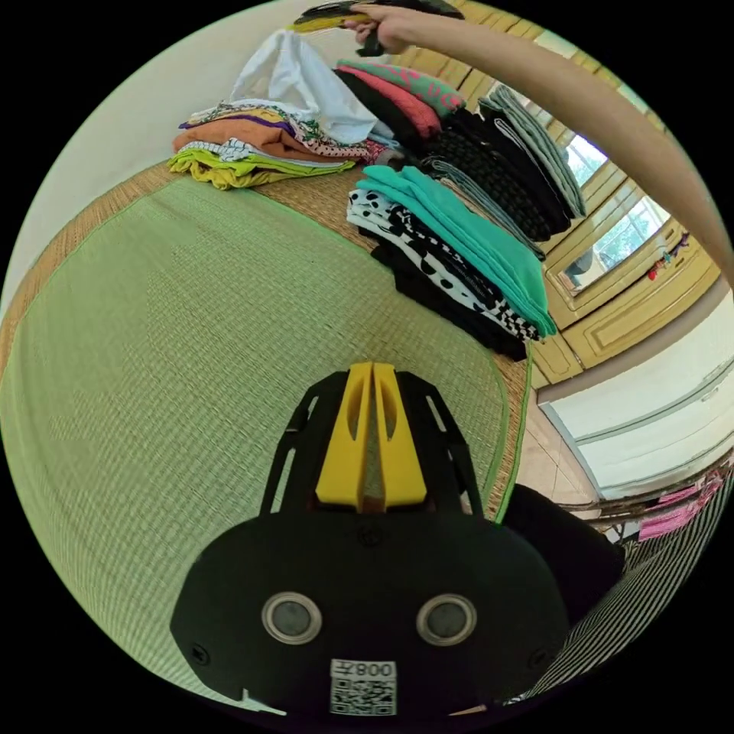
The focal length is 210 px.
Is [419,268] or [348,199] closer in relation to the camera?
[419,268]

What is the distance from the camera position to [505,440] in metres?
0.261

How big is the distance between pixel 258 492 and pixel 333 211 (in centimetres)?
45.3

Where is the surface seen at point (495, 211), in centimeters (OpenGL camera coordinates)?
(37.2, 48.0, -45.9)

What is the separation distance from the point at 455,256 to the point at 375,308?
16.5 centimetres

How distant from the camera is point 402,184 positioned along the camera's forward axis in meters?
0.261

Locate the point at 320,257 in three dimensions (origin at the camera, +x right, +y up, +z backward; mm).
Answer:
(-70, 168, -279)

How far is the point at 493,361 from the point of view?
0.312m

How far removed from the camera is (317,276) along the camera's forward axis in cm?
26.3

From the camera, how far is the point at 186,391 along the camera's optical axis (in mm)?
151

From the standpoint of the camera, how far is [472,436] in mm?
244

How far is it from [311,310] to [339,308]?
0.035 meters

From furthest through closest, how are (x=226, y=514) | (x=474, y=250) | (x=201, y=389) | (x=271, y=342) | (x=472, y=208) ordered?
(x=472, y=208) → (x=474, y=250) → (x=271, y=342) → (x=201, y=389) → (x=226, y=514)

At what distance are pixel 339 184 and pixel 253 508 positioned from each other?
24.77 inches

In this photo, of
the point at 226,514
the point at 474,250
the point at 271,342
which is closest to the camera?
the point at 226,514

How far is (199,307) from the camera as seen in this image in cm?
19.0

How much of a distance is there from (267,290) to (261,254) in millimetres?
72

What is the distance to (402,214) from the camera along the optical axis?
29.3cm

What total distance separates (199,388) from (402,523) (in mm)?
196

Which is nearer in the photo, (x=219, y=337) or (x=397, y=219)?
(x=219, y=337)

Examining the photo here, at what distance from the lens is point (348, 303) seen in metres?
0.262

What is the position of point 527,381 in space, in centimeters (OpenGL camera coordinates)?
(28.4, -1.4, -32.2)

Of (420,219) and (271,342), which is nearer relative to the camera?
(271,342)
